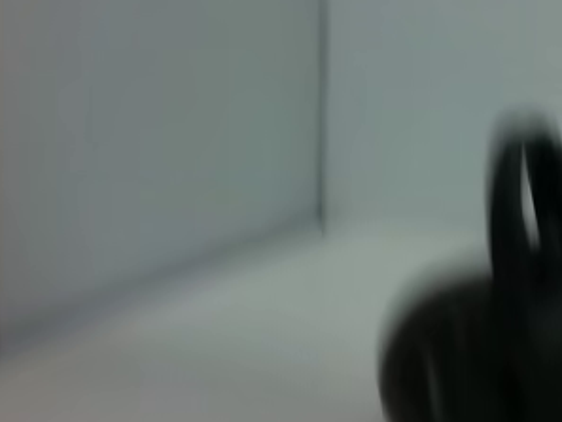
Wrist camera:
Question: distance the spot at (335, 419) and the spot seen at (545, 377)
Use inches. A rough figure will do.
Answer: 5 inches

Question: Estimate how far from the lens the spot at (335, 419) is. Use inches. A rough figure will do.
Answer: 20 inches

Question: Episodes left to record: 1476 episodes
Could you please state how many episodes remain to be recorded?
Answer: There are 1476 episodes left to record.

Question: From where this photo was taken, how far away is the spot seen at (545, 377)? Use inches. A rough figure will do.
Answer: 17 inches

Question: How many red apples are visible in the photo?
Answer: None are visible.

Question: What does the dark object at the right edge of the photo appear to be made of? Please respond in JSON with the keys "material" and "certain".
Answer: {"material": "possibly plastic or rubber", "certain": false}

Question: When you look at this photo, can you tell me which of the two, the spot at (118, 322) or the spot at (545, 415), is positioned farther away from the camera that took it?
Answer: The spot at (118, 322)

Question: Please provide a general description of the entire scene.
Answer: The image is very blurry and shows plain, pale grey upright surfaces meeting at a dark vertical line, above a pale, smooth surface. A dark, rounded shape with a narrow upright part extends into view from the lower right. No other distinct objects can be made out.

